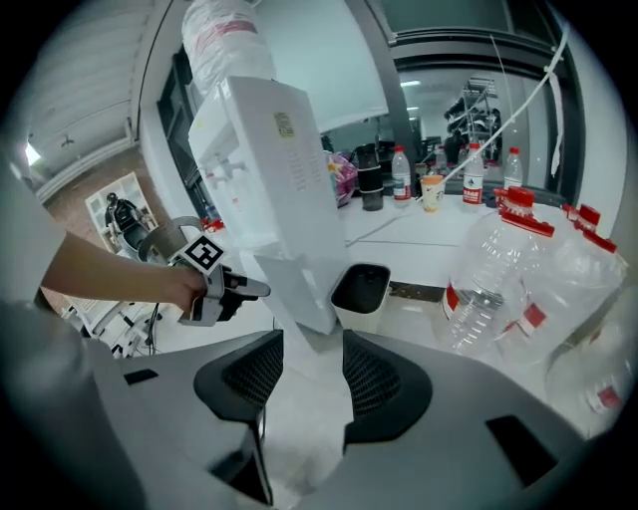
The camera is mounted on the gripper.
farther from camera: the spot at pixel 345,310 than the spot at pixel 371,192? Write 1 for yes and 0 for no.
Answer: 0
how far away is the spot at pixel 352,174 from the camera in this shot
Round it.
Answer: approximately 57 cm
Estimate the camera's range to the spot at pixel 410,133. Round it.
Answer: approximately 47 cm
